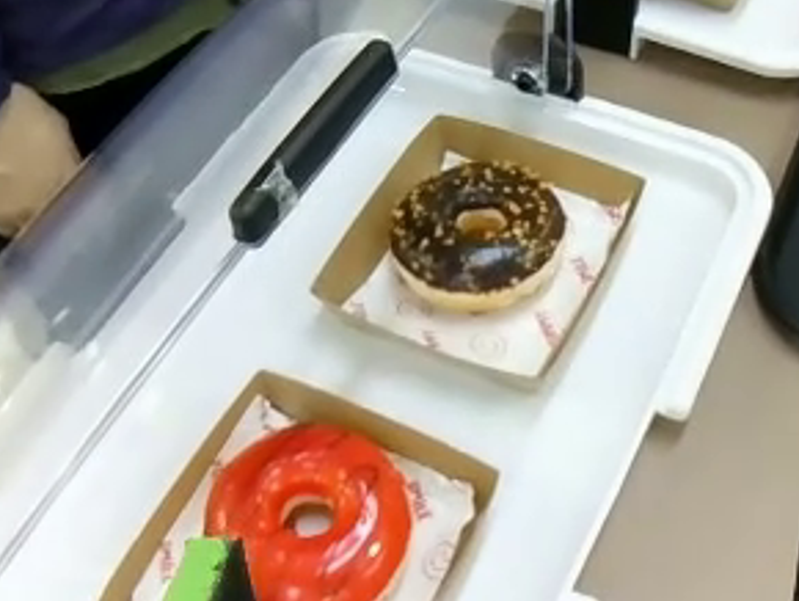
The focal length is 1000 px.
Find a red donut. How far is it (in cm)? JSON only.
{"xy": [323, 577], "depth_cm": 39.6}
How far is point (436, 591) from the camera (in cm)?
41.8
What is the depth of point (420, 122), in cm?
60.6
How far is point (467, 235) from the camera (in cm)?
51.2
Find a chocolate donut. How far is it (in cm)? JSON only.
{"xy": [478, 232], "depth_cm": 52.2}
